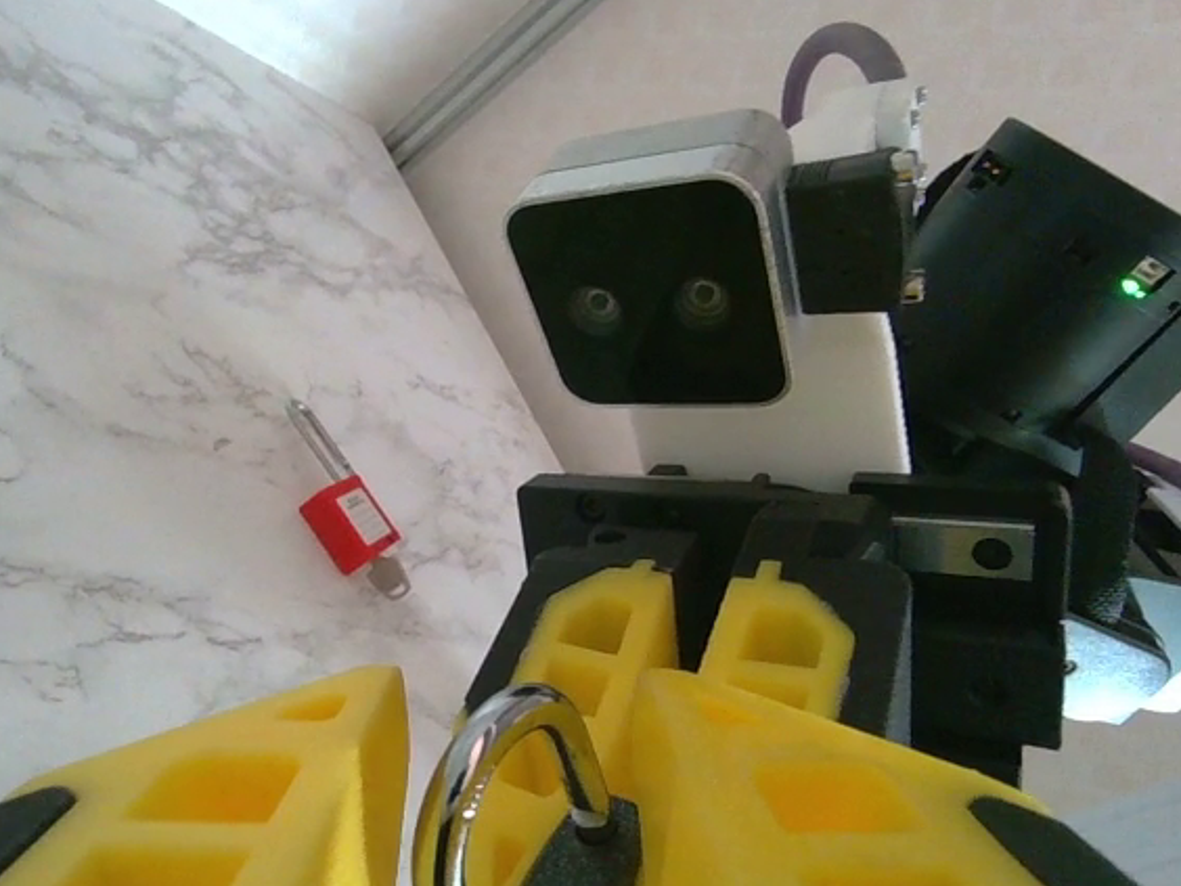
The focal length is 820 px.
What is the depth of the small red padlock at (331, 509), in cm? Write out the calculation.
Physical size ~ 3.9 cm
Endpoints: (308, 525), (365, 486)
Size in pixels = sqrt((365 - 308)**2 + (525 - 486)**2) = 69 px
Distance = focal length * physical size / size in pixels = 820 * 3.9 / 69 = 46.3 cm
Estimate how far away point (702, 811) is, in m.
0.065
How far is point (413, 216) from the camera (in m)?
0.827
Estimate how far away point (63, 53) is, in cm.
48.6
